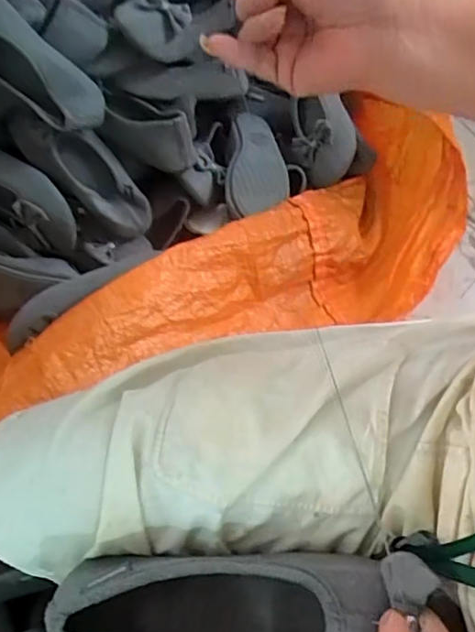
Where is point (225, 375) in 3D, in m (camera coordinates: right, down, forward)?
(-0.009, 0.041, 0.385)

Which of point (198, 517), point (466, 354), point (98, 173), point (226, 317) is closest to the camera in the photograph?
point (198, 517)

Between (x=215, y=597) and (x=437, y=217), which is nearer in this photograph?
(x=215, y=597)

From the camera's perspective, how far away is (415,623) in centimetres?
27.5

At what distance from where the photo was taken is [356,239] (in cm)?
84.0

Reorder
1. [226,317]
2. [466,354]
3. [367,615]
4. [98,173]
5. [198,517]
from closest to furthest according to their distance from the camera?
1. [367,615]
2. [198,517]
3. [466,354]
4. [226,317]
5. [98,173]

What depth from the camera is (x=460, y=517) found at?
0.311 meters

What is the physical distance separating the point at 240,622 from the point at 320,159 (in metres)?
0.708

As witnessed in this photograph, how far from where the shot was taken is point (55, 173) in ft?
2.591

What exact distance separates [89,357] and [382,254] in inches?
19.31

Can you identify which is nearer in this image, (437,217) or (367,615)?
(367,615)

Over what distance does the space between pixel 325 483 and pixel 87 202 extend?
1.893ft

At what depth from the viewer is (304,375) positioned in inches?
15.08

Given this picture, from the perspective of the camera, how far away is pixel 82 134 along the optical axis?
807 mm

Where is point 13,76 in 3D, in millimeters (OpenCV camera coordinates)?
(-292, -312, 736)

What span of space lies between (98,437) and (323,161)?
661 mm

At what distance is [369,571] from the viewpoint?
31.8 cm

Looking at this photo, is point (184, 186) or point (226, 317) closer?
point (226, 317)

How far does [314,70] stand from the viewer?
0.348 metres

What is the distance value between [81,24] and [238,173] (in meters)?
0.293

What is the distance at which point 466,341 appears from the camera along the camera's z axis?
408 mm

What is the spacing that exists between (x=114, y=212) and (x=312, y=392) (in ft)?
1.715

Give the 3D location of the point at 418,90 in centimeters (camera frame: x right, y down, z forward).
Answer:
(10.7, -13.3, 34.2)
